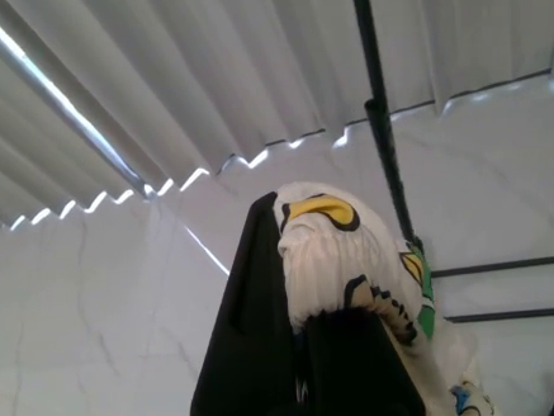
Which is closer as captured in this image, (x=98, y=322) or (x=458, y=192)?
(x=458, y=192)

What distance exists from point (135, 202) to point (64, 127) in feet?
1.54

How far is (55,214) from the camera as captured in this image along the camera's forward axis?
83.25 inches

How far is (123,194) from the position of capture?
198.8 cm

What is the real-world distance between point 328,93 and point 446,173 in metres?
0.50

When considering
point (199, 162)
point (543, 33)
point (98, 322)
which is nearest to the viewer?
point (543, 33)

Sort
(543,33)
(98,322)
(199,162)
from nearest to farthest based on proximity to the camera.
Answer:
(543,33)
(98,322)
(199,162)

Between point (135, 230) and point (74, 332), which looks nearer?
point (74, 332)

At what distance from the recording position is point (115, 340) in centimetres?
149.9

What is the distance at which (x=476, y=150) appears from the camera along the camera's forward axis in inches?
56.99

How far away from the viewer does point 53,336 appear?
5.309 feet

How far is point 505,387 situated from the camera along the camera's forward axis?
3.343ft

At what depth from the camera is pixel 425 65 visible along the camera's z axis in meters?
1.46

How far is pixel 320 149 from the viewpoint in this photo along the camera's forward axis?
5.606 feet

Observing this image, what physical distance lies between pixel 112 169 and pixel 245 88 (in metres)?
0.74

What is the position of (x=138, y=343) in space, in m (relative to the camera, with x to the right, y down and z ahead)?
(-0.505, 0.493, 1.458)

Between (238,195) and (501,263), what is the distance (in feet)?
3.18

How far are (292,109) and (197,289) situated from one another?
0.79m

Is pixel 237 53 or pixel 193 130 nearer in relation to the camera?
pixel 237 53

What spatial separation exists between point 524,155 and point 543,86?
1.017 feet

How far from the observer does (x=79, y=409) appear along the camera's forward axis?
4.521ft

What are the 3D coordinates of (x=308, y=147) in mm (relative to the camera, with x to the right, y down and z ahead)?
(128, -250, 1735)

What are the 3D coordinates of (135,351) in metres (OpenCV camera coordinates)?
(-0.513, 0.520, 1.439)
